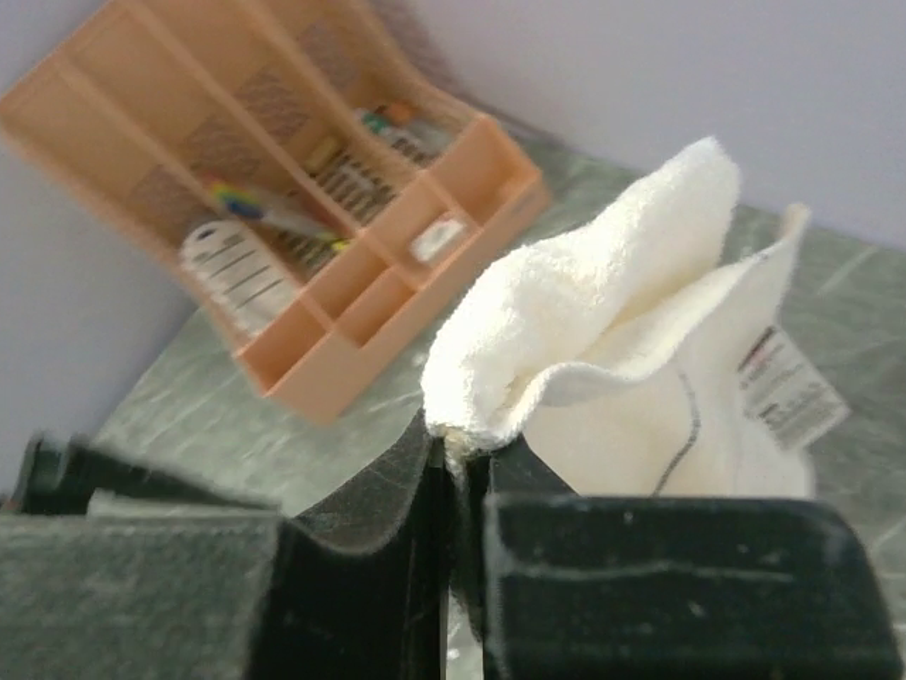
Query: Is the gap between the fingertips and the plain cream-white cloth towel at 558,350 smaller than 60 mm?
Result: yep
